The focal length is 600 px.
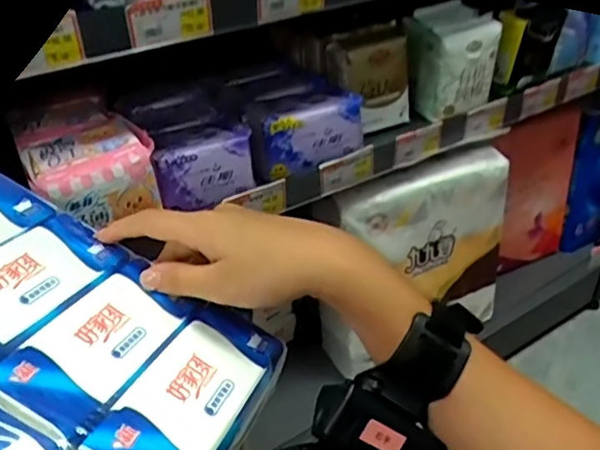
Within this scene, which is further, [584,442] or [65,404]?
[584,442]

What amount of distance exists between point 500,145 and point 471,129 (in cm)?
7.9

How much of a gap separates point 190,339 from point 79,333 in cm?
6.0

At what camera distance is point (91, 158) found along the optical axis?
1.639 feet

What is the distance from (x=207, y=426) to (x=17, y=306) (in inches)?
4.71

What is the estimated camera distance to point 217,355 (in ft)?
1.12

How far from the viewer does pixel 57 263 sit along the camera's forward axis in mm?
351

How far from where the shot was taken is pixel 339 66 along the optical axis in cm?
67.0

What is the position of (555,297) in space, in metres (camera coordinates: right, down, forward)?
(0.481, 0.136, 1.134)

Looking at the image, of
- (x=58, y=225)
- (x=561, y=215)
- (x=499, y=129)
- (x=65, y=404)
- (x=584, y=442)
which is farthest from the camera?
(x=561, y=215)

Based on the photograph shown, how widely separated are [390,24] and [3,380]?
21.80 inches

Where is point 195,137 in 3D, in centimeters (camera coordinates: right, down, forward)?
(-10.2, -8.5, 58.8)

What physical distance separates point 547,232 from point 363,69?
0.60m

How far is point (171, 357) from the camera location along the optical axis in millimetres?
328

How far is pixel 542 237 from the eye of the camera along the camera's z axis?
43.18 inches

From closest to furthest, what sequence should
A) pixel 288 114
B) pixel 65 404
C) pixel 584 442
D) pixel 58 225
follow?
pixel 65 404
pixel 584 442
pixel 58 225
pixel 288 114

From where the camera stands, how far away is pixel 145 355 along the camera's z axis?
1.056 ft

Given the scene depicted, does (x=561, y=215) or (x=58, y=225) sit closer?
(x=58, y=225)

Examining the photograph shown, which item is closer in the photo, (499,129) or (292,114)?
(292,114)

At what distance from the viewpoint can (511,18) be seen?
635mm

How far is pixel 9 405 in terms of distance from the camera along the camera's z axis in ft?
0.89

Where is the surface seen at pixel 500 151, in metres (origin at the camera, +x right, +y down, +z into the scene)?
(0.271, -0.099, 0.815)

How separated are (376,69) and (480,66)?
126 mm
